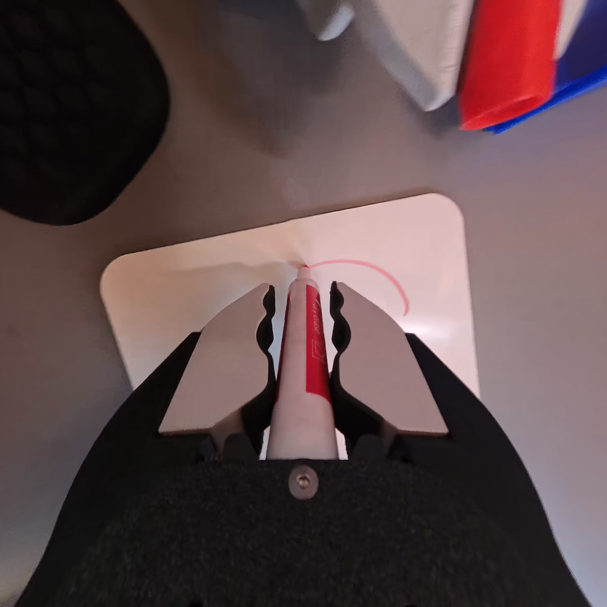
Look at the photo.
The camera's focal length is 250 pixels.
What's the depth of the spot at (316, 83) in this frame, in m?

0.147 m.

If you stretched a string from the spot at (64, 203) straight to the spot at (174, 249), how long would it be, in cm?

5.7 cm.

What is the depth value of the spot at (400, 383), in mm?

74 mm.

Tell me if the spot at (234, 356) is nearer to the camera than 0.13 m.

Yes.

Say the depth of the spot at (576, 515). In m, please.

0.203 m.

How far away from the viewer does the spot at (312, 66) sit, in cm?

14.6 cm.

